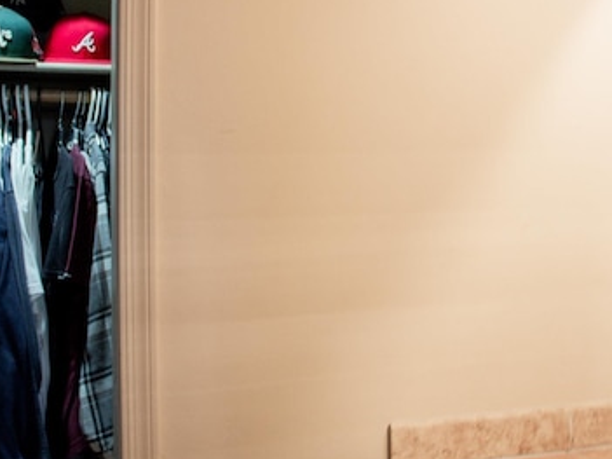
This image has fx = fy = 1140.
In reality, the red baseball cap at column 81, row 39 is 15 cm wide.
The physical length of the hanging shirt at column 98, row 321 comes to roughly 65 cm.
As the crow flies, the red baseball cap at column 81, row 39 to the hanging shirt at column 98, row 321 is 66 cm.
